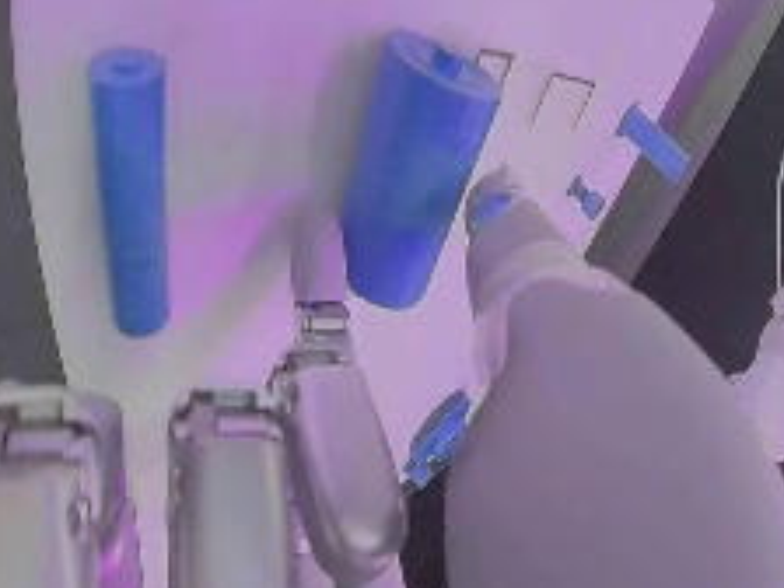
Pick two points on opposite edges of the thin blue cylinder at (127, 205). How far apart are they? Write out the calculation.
Real size ≈ 4.9 cm
Endpoints: (127, 50), (127, 334)
Size in pixels = 334 − 50 = 284 px
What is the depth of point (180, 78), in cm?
8.3
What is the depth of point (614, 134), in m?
0.260
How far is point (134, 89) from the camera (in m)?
0.066
